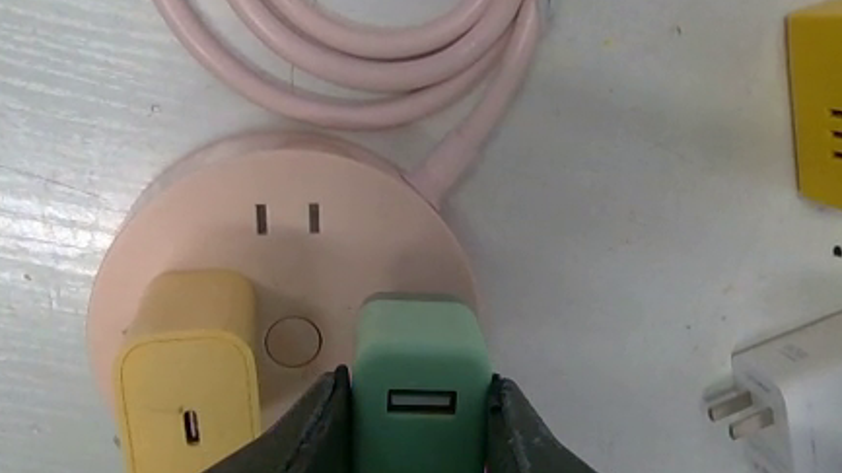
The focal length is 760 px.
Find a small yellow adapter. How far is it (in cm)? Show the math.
Location: (187, 374)
Edges: (115, 390), (257, 382)
Apparent size = √((257 − 115)² + (390 − 382)²) = 142 px
True size ≈ 2.7 cm
Depth = focal length × true size ÷ apparent size = 760 × 2.7 ÷ 142 = 14.5 cm
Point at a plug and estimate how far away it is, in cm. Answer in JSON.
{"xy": [831, 405], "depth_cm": 24.4}
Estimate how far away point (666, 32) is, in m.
0.221
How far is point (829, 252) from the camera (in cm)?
26.1
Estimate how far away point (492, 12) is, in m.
0.205
